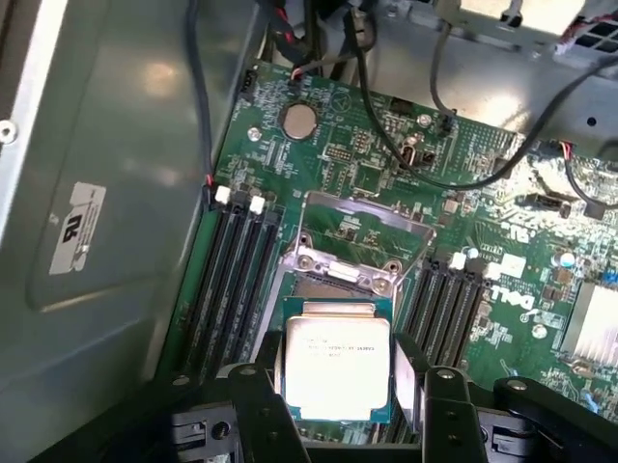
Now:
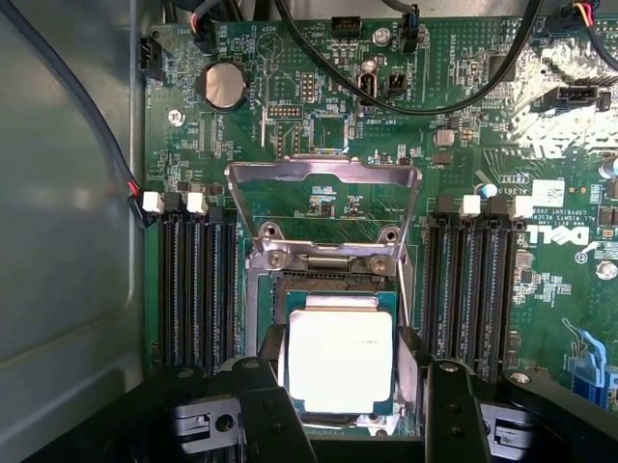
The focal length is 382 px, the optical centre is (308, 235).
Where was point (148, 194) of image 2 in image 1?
[222, 188]
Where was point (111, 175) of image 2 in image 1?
[198, 166]
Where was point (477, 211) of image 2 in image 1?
[461, 266]
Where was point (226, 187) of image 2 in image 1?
[279, 198]
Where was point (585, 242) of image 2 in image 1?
[529, 307]
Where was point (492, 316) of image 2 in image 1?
[452, 346]
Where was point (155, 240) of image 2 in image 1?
[212, 223]
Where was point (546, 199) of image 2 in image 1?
[510, 269]
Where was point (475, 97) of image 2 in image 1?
[480, 185]
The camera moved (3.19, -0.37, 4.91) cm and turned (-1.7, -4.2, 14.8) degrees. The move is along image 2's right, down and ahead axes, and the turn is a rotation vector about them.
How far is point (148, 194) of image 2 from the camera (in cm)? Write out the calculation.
In image 1: (222, 188)
Lens distortion: small
Corrected for the turn = (222, 188) rotated by (1.7, 4.2, -14.8) degrees = (240, 197)
Parallax in x = 240 - 148 = 92 px
Pixels from centre = 240 - 308 = -68 px
Depth = (focal length * move right - pixels from centre * move ahead) / parallax = (382 * 3.19 - (-68) * 4.91) / 92 = (1218.58 - (-333.88)) / 92 = 1552.46 / 92 = 16.9 cm
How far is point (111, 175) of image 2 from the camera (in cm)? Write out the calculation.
In image 1: (198, 166)
Lens distortion: small
Corrected for the turn = (198, 166) rotated by (1.7, 4.2, -14.8) degrees = (212, 182)
Parallax in x = 212 - 111 = 101 px
Pixels from centre = 212 - 308 = -96 px
Depth = (focal length * move right - pixels from centre * move ahead) / parallax = (382 * 3.19 - (-96) * 4.91) / 101 = (1218.58 - (-471.36)) / 101 = 1689.94 / 101 = 16.7 cm
